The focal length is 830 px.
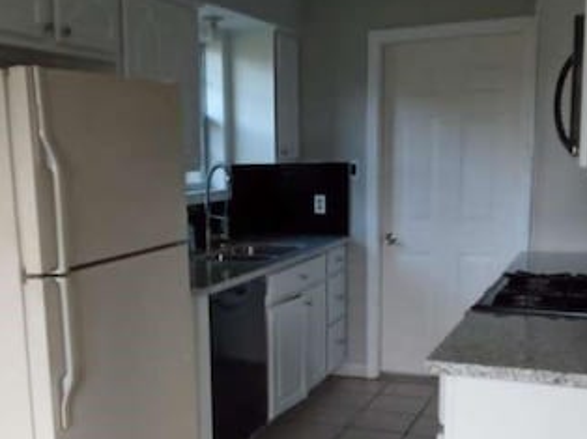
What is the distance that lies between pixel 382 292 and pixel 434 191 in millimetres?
655

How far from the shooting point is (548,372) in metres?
1.92

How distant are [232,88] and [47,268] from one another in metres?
2.82

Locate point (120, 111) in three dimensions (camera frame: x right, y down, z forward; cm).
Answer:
(-49, -31, 236)

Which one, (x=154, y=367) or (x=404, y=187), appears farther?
(x=404, y=187)

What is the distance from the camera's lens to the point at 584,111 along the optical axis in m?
1.92

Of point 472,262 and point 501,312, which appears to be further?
point 472,262

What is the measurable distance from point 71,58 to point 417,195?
2438mm

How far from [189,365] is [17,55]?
121 centimetres

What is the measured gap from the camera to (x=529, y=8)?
4.53 metres

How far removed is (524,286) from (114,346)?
143 centimetres

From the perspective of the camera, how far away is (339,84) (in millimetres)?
4892

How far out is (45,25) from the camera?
2.69 meters

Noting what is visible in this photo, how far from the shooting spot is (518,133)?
4.63 metres

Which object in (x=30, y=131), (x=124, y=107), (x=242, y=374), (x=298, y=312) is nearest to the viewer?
(x=30, y=131)

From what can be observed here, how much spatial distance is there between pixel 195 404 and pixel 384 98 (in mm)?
2562

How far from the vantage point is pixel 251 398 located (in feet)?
11.7

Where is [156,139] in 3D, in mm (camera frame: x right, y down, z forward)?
(-423, -245, 2544)

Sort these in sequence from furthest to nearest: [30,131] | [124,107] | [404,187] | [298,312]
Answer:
[404,187], [298,312], [124,107], [30,131]

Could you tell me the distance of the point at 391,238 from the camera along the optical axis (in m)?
4.92

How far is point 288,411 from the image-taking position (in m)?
4.24

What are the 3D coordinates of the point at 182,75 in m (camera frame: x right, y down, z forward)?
(-0.48, -0.61, 3.61)

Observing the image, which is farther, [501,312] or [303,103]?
[303,103]
